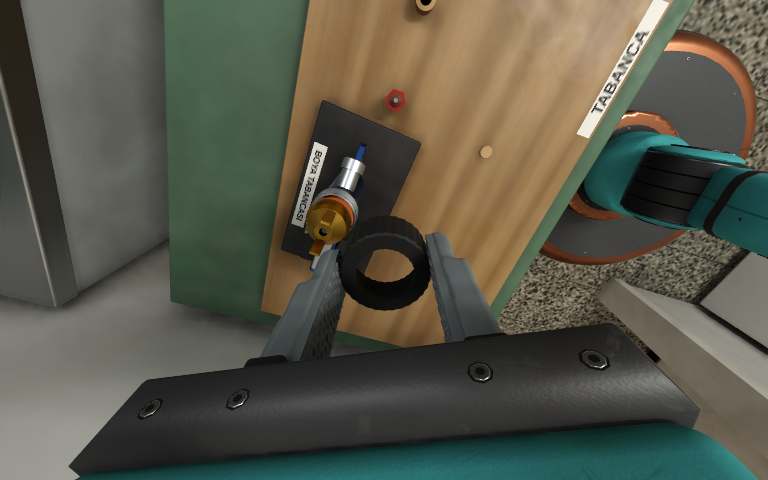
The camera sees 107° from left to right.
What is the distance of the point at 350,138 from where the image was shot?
12.79 inches

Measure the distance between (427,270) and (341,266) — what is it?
1.63 inches

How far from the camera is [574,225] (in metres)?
0.793

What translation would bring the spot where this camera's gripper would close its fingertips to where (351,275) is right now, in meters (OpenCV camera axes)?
(-0.017, 0.008, -0.014)

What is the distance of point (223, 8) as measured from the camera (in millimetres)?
295

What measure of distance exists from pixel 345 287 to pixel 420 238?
0.148 ft

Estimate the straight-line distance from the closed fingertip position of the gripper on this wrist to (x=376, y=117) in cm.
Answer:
22.9

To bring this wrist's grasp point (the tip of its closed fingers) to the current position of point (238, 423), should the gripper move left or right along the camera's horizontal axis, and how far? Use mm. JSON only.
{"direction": "left", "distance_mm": 29}

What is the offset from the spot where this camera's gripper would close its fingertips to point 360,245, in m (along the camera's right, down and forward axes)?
(-0.012, -0.007, -0.021)

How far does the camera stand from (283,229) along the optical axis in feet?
1.277

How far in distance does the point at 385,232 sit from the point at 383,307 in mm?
42

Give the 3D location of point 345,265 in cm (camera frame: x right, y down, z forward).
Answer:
(-1.8, 1.2, 13.6)

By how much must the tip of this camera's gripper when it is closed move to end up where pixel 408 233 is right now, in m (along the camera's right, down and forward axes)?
(0.011, -0.012, -0.016)

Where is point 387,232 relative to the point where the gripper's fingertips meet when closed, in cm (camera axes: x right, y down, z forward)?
(0.1, -1.3, -2.3)

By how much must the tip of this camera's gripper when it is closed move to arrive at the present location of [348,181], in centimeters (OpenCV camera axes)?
(-3.1, -5.9, 9.0)

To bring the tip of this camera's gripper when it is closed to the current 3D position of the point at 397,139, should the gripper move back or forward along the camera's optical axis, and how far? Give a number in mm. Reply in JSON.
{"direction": "forward", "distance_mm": 172}

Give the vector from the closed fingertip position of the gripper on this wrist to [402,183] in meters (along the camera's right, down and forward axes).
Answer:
(0.022, -0.078, 0.193)

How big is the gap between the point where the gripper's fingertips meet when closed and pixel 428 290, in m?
0.290

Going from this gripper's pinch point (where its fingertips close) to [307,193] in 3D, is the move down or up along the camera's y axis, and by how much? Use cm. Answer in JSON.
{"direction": "up", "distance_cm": 6.7}

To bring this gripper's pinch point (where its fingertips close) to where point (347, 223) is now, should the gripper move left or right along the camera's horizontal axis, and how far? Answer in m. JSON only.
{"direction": "left", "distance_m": 0.027}
